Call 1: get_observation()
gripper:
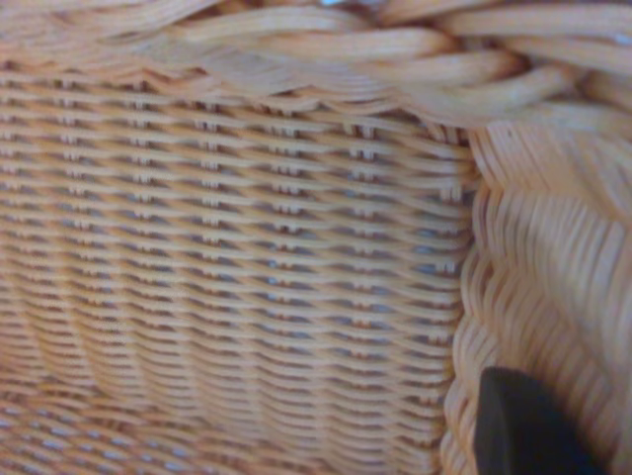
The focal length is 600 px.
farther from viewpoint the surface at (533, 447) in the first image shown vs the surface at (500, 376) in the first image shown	the surface at (500, 376) in the first image shown
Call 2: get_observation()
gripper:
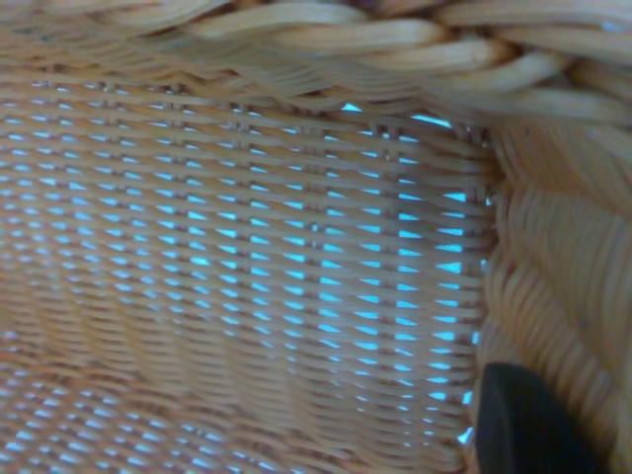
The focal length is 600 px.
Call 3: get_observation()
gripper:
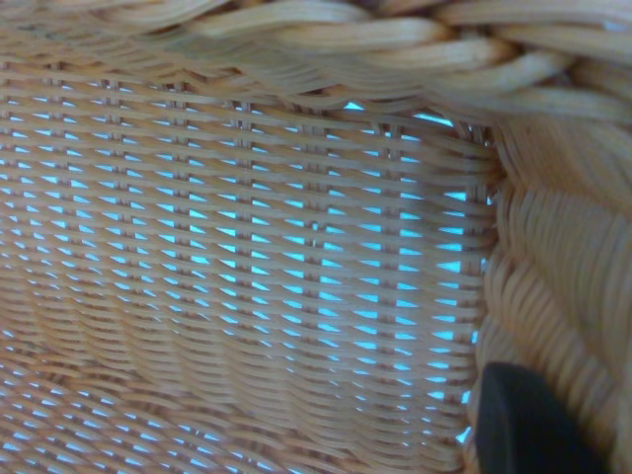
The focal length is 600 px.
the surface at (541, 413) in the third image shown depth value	9.8 cm
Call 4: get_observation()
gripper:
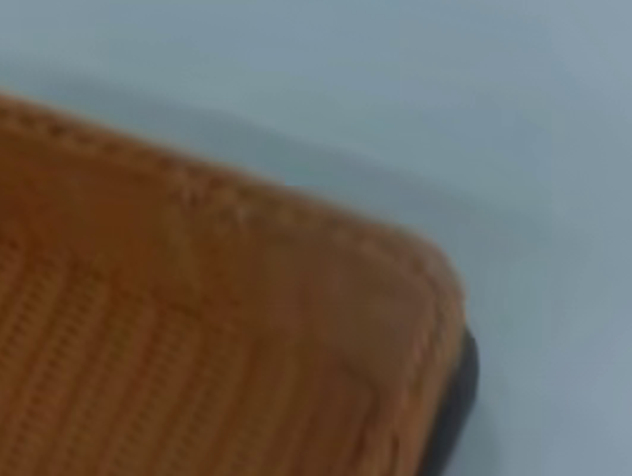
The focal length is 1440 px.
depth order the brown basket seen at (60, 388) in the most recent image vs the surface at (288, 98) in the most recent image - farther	the surface at (288, 98) in the most recent image
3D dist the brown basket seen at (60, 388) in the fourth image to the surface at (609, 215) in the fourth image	26.5 cm
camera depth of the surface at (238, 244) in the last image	56.7 cm
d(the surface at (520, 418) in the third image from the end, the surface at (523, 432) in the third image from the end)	0.4 cm
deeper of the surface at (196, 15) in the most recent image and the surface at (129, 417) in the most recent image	the surface at (196, 15) in the most recent image
